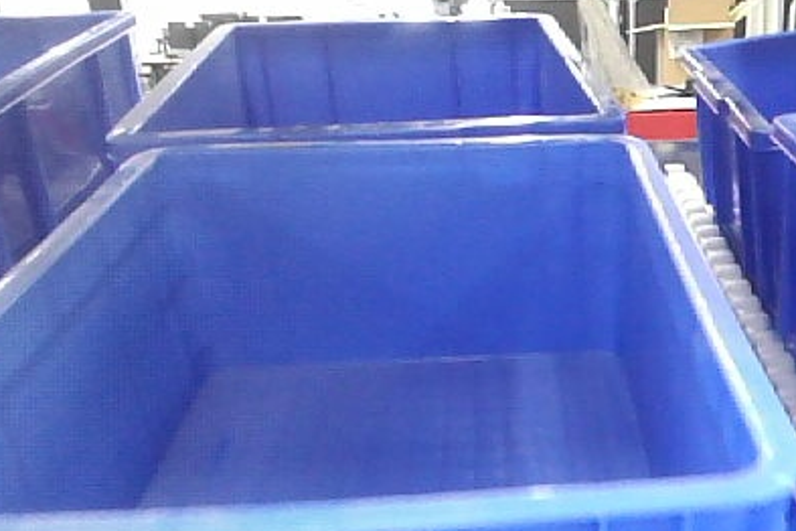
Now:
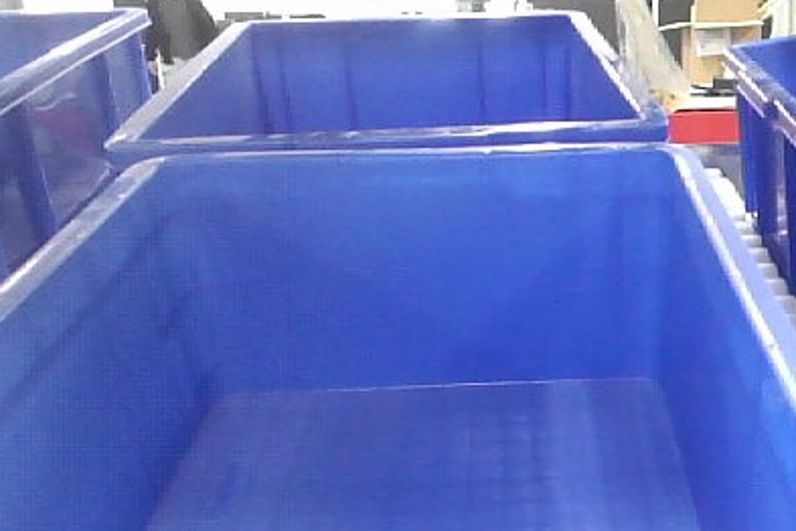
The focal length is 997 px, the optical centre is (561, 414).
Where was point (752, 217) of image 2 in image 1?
[711, 209]
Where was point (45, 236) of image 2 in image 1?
[49, 224]
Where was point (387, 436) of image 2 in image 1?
[369, 406]
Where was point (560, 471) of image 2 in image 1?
[527, 434]
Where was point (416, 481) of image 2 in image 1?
[395, 444]
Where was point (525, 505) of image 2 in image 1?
[495, 464]
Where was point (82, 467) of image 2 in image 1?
[94, 425]
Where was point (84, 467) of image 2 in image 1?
[95, 425]
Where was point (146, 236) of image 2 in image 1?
[147, 220]
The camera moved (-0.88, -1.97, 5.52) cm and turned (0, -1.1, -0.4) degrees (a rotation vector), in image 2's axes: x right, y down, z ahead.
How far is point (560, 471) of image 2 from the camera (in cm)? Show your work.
Same point in image 1: (527, 434)
Lens distortion: small
Corrected for the turn = (527, 434) rotated by (0, 1.1, 0.4) degrees = (546, 434)
Parallax in y = 434 − 471 = -37 px
Pixels from centre = 434 − 414 = 20 px
Depth = (focal length × move down − pixels from centre × move ahead) / parallax = (997 × (-1.97) − 20 × 5.52) / (-37) = (-1964.09 − 110.4) / (-37) = -2074.49 / (-37) = 56.1 cm
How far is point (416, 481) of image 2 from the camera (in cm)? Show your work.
Same point in image 1: (395, 444)
Lens distortion: small
Corrected for the turn = (395, 444) rotated by (0, 1.1, 0.4) degrees = (414, 443)
Parallax in y = 443 − 481 = -38 px
Pixels from centre = 443 − 414 = 29 px
Depth = (focal length × move down − pixels from centre × move ahead) / parallax = (997 × (-1.97) − 29 × 5.52) / (-38) = (-1964.09 − 160.08) / (-38) = -2124.17 / (-38) = 55.9 cm
